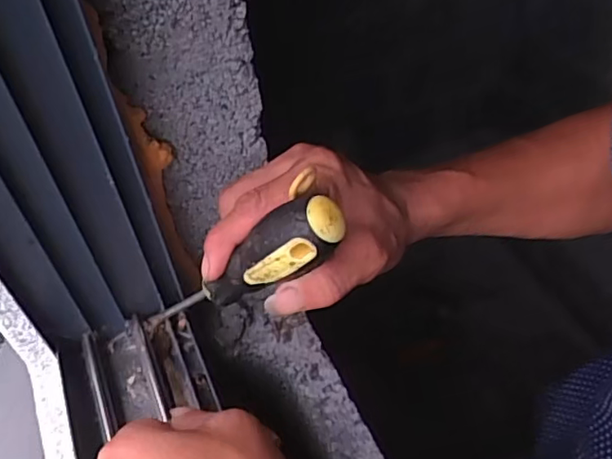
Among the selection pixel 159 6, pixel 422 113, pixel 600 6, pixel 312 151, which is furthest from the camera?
pixel 422 113

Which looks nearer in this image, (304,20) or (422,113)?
(304,20)

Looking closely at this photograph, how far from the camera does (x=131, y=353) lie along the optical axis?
39.2 cm

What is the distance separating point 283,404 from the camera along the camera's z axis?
441mm

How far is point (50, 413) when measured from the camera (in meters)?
0.393

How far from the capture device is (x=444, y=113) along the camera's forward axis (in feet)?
5.380

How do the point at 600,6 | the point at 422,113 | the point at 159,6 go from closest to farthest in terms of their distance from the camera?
the point at 159,6
the point at 600,6
the point at 422,113

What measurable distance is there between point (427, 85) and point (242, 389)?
1329mm

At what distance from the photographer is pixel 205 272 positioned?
30.9 centimetres

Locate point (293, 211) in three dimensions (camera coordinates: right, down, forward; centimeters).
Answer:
(-0.6, -0.8, 27.1)

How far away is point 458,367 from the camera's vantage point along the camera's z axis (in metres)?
1.499

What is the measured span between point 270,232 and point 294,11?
1.262 metres

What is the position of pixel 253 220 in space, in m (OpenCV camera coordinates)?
(-0.028, -0.004, 0.302)

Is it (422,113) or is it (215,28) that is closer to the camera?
(215,28)

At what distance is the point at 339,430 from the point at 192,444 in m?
0.165

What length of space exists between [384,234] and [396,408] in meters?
1.224

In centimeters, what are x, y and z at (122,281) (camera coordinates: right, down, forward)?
(-12.2, 3.5, 38.4)

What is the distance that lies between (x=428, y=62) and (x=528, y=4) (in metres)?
0.277

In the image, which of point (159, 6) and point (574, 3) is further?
point (574, 3)

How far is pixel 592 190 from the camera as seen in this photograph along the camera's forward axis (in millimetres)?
401

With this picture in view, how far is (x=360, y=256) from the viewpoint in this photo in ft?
1.006

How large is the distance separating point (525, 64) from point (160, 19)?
1449 mm

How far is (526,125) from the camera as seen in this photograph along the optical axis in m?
1.623
